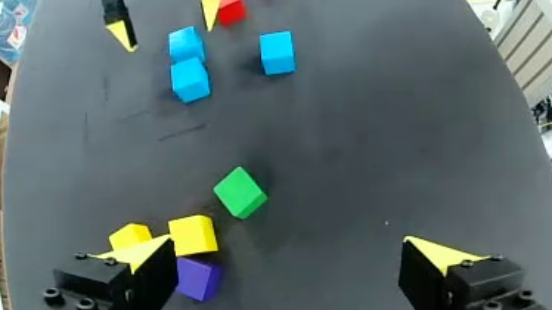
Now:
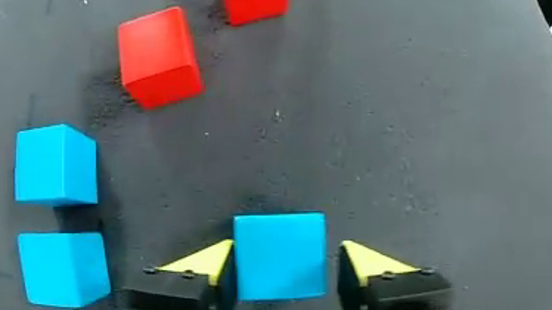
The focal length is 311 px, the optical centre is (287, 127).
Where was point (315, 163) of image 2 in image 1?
[293, 32]
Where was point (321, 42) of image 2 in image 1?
out of view
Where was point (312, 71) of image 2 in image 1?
[288, 3]
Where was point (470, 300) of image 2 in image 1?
[386, 82]
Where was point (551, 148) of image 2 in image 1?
[433, 15]
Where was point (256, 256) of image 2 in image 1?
[268, 46]
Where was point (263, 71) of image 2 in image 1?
[268, 7]
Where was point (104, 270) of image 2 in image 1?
[206, 85]
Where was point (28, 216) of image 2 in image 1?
[163, 81]
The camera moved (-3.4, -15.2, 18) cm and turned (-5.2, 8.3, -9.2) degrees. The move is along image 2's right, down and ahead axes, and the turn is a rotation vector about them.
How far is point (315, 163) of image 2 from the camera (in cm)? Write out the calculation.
Same point in image 1: (293, 32)
Lens distortion: small
Corrected for the turn = (293, 32) rotated by (5.2, -8.3, 9.2) degrees = (265, -2)
Parallax in y = -2 - 163 = -165 px
Pixels from centre = -2 - 127 = -129 px
Depth = (focal length * move down - pixels from centre * move ahead) / parallax = (311 * (-15.2) - (-129) * 18) / (-165) = (-4727.2 - (-2322)) / (-165) = -2405.2 / (-165) = 14.6 cm
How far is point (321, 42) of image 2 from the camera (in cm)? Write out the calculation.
Same point in image 1: out of view, so can't triangulate
Depth ~ 15.9 cm
